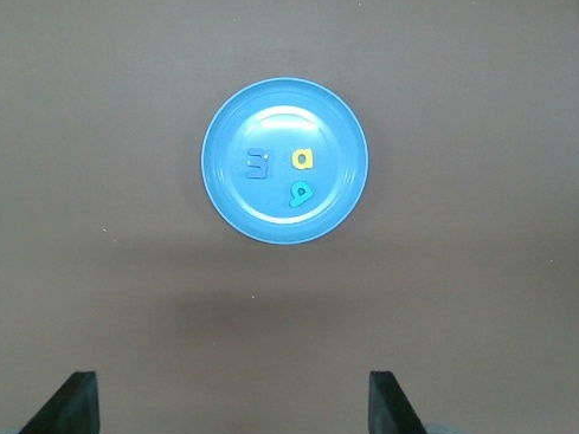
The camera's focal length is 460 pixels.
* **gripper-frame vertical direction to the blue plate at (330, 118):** up
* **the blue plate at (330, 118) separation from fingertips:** 43 centimetres
